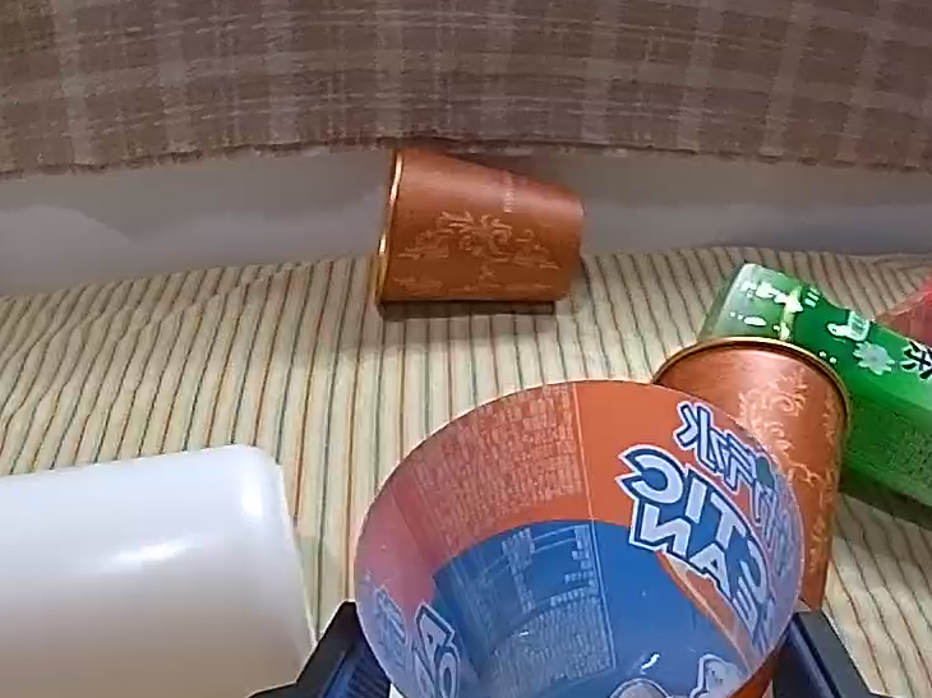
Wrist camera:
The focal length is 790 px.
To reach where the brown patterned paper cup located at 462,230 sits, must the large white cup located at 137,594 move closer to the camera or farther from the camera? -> farther
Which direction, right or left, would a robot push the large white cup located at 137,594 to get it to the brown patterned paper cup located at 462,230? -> right
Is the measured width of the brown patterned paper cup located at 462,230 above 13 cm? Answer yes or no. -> no
